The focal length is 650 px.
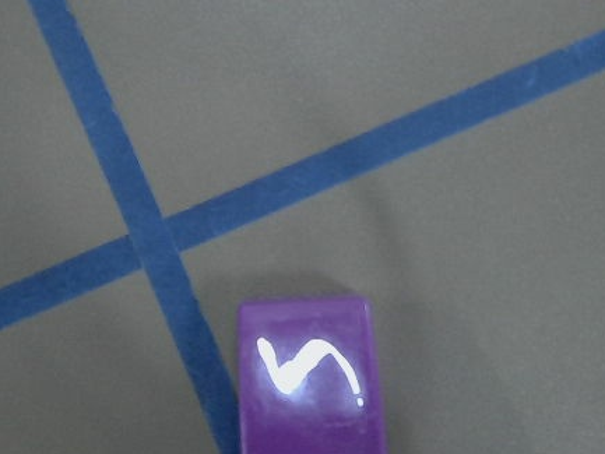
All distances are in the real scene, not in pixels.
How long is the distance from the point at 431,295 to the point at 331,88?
0.062 meters

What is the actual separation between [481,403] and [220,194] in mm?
89

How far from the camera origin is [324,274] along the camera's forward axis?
17.6 centimetres

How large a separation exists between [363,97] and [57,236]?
9.2cm

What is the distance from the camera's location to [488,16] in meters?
0.179

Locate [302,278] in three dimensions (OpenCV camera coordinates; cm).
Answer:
(0.0, 1.4, 17.5)

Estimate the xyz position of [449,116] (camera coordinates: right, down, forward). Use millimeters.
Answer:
(40, -30, 177)

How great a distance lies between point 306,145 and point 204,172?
0.029m

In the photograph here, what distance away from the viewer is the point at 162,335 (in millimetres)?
173

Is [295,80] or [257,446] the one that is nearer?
[257,446]

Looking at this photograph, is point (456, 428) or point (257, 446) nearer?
point (257, 446)

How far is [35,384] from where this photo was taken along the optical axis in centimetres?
17.2

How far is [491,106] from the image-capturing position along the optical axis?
0.584 ft

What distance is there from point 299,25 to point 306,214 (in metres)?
0.052

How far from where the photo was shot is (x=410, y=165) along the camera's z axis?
17.7cm

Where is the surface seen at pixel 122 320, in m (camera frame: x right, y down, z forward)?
(-0.048, 0.025, 0.173)

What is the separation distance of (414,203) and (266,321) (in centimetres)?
5.4

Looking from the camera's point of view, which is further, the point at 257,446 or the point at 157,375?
the point at 157,375

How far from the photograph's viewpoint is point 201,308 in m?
0.174

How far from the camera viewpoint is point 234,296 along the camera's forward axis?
0.174m

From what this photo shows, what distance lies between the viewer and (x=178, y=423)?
173 mm
